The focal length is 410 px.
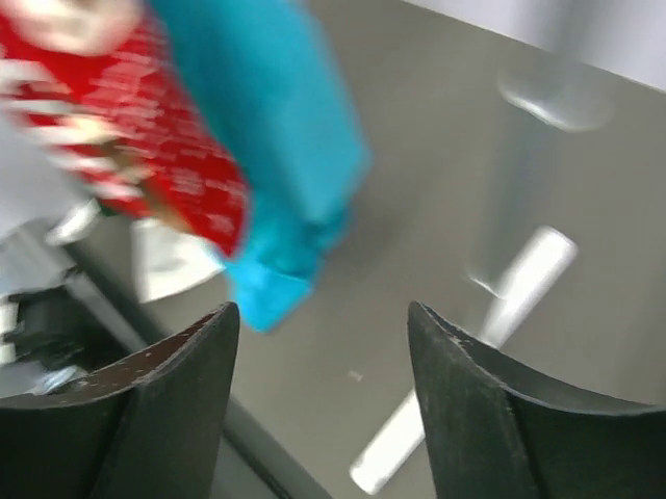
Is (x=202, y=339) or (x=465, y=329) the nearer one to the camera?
(x=202, y=339)

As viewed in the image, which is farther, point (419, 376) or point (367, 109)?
point (367, 109)

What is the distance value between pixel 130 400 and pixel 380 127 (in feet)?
2.042

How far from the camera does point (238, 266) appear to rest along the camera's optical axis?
552 mm

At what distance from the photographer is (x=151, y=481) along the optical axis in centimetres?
7.5

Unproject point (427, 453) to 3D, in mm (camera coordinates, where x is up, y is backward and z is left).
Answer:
(-221, -446, -104)

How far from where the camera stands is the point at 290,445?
18.66 inches

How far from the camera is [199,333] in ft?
0.351

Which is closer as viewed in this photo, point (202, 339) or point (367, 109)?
point (202, 339)

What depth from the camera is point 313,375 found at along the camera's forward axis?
1.645ft

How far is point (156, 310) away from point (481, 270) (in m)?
0.447

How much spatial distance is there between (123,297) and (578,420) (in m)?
0.647

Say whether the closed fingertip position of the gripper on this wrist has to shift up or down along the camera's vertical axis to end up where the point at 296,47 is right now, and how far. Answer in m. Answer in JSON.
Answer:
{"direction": "up", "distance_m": 0.179}

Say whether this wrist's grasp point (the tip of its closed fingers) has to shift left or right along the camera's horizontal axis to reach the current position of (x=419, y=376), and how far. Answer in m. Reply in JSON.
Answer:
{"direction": "right", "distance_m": 0.031}

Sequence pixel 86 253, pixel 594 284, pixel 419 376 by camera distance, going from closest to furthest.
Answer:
1. pixel 419 376
2. pixel 594 284
3. pixel 86 253

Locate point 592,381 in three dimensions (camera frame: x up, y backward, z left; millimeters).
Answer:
(-141, -443, -285)

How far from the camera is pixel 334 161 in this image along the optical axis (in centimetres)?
42.1

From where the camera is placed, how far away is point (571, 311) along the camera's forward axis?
0.477m

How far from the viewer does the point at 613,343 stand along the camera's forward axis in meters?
0.454

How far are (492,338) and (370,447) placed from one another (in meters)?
0.189

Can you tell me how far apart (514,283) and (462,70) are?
36.9 cm

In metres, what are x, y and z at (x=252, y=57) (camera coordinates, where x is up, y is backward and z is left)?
(0.146, -0.303, 0.060)

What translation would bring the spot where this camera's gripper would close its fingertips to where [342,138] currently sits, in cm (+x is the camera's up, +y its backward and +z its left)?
(13.7, -26.6, -1.4)

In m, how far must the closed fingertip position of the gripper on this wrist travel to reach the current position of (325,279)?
0.402

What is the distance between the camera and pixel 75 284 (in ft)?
2.040

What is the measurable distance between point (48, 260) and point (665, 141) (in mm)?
925

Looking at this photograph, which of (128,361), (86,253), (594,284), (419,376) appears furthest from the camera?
(86,253)
